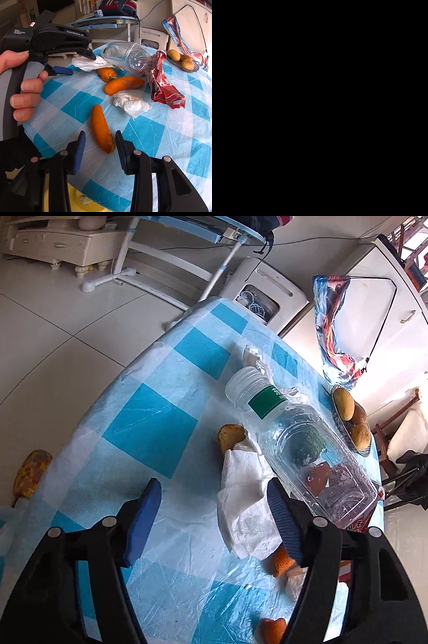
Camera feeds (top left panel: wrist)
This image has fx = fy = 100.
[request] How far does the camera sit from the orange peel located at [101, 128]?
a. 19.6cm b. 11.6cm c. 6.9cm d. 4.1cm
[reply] b
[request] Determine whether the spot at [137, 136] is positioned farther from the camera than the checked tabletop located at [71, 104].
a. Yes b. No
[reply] b
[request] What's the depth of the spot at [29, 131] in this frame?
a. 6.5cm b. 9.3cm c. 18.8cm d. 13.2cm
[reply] d
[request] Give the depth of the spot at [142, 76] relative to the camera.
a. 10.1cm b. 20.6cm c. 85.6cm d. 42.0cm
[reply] b
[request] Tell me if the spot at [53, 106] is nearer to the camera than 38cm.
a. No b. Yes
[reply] b
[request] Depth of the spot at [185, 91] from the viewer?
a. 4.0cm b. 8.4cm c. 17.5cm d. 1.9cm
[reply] c
